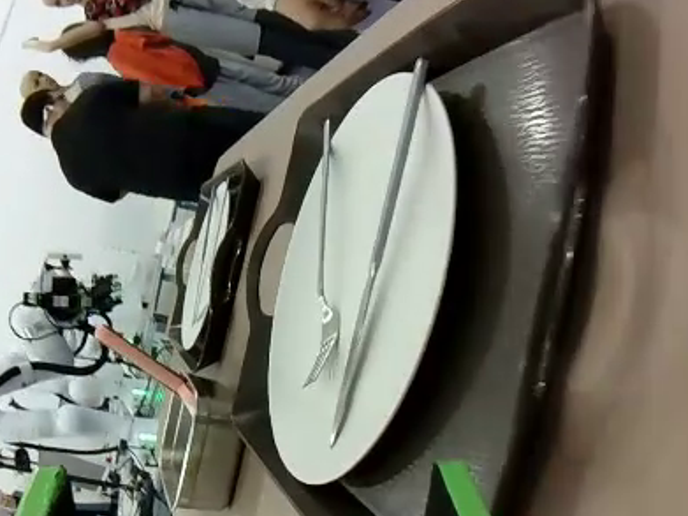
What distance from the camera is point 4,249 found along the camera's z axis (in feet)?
13.008

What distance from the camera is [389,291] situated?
1.166ft

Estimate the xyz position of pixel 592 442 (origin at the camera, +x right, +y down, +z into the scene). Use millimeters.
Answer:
(89, 63, 207)

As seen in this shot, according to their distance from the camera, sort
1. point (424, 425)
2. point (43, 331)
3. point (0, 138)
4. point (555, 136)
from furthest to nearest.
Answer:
point (0, 138), point (43, 331), point (424, 425), point (555, 136)

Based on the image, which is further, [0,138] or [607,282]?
[0,138]

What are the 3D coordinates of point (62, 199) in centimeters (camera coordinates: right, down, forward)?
(-194.1, -42.9, 412.3)

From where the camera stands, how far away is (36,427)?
200.4 centimetres

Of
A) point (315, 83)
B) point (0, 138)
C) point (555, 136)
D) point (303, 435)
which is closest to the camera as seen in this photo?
point (555, 136)

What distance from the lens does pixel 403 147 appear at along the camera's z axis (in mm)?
354

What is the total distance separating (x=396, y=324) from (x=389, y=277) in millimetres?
36

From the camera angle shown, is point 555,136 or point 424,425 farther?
point 424,425

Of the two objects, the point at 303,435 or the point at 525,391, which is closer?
the point at 525,391

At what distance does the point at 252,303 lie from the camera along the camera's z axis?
648mm

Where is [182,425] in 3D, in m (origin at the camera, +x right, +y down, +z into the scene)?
(-0.190, 0.198, 0.720)

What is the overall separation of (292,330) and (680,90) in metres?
0.343

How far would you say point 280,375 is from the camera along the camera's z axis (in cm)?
48.1

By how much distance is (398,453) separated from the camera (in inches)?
12.55

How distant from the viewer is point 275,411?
468mm

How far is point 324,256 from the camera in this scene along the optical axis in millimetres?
462

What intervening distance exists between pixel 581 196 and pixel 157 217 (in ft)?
14.404

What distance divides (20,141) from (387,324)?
172.65 inches

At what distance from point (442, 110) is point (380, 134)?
0.085 meters
